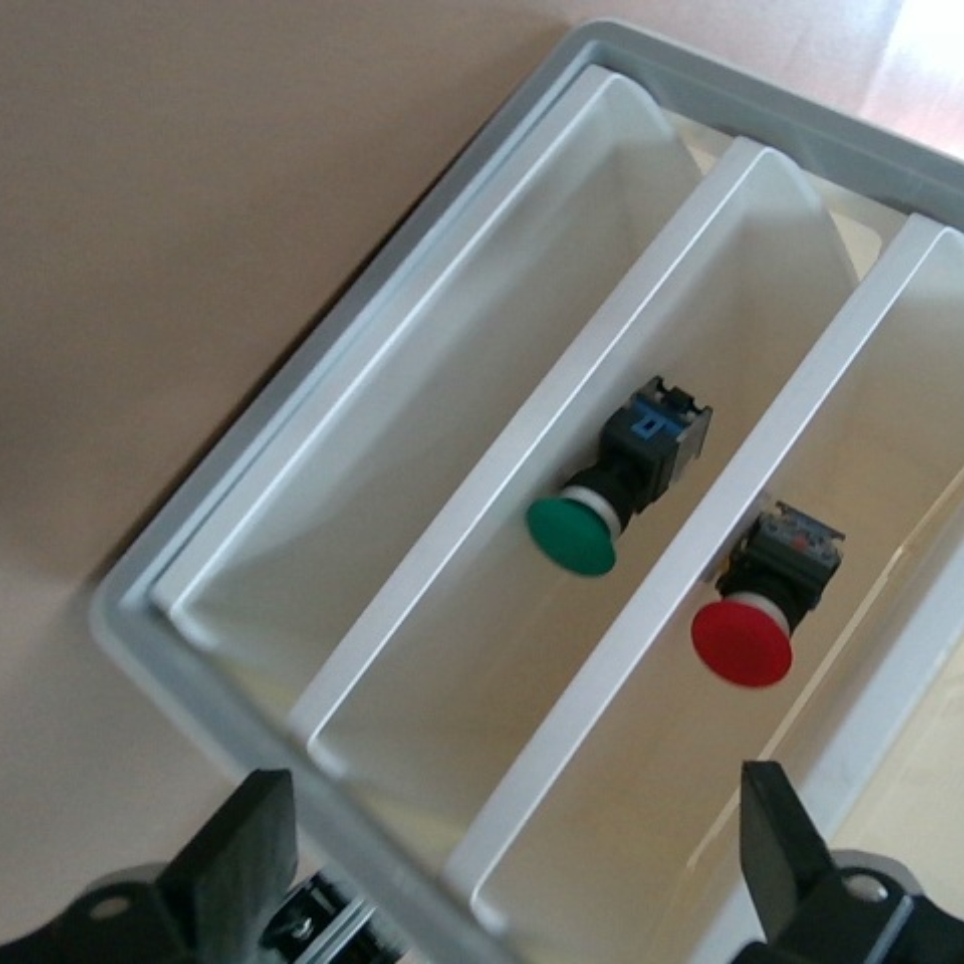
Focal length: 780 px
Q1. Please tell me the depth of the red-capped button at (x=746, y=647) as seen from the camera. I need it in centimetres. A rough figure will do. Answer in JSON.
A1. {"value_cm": 29}

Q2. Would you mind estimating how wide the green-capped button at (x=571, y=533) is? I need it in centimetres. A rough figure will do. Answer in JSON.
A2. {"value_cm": 4}

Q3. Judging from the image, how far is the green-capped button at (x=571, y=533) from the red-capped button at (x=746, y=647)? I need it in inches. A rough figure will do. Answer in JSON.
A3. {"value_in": 3}

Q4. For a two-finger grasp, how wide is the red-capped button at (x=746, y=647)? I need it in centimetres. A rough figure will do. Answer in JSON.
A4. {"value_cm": 4}

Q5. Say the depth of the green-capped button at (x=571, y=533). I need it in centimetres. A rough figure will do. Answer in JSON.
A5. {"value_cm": 29}

